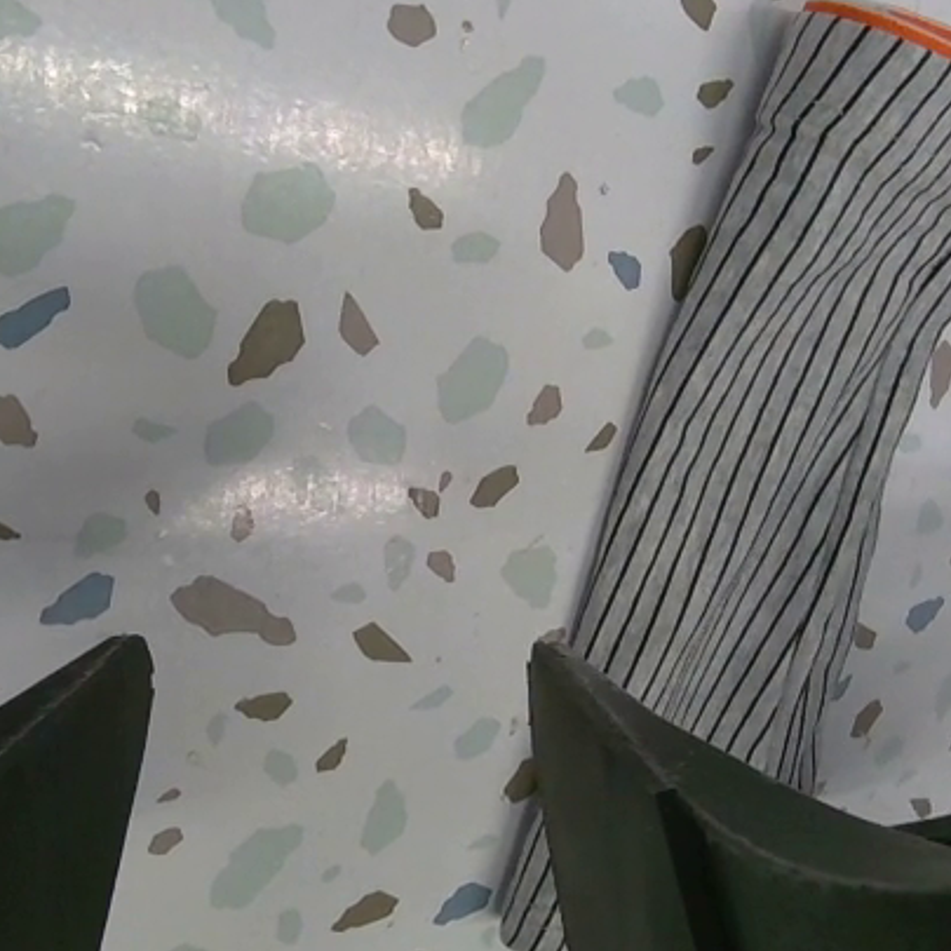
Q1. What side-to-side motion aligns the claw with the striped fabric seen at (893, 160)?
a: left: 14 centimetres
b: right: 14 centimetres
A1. b

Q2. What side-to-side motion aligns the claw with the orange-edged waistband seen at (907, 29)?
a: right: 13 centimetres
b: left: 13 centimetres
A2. a

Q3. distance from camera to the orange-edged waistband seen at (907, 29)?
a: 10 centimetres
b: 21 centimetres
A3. b

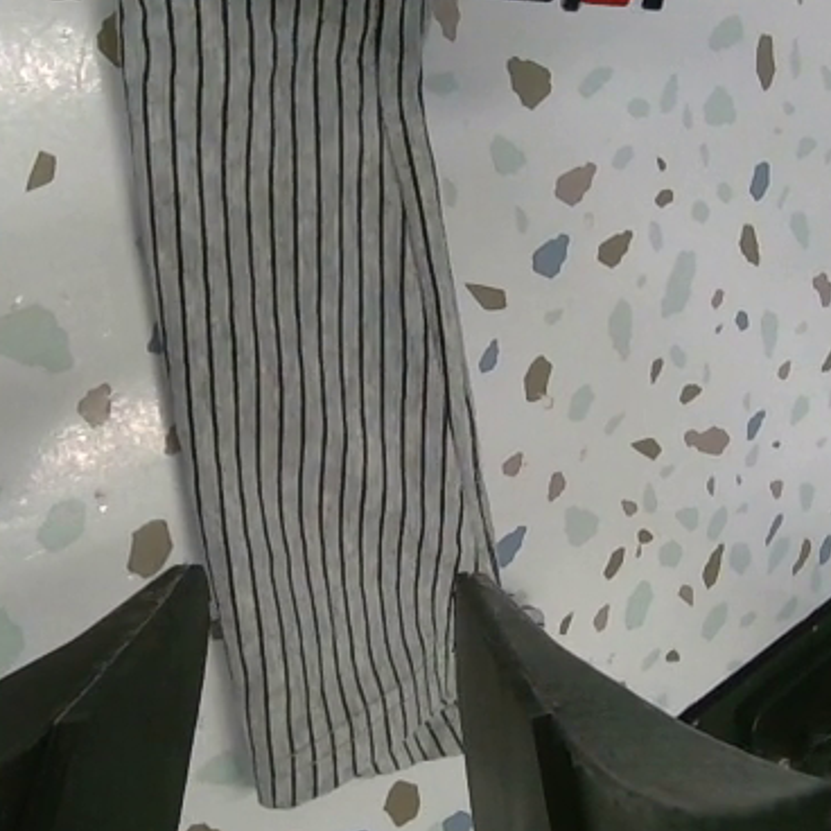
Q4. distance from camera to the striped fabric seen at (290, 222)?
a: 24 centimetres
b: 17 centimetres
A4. a

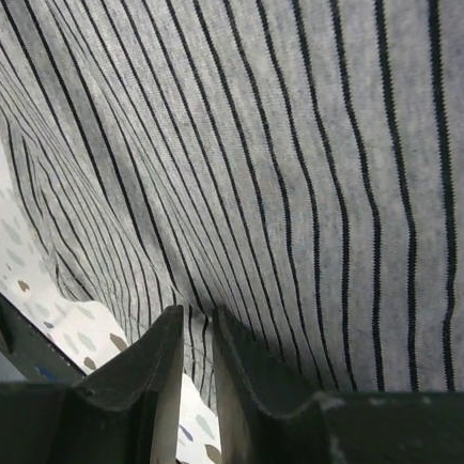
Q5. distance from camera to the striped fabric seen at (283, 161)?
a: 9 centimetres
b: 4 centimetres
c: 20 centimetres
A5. a

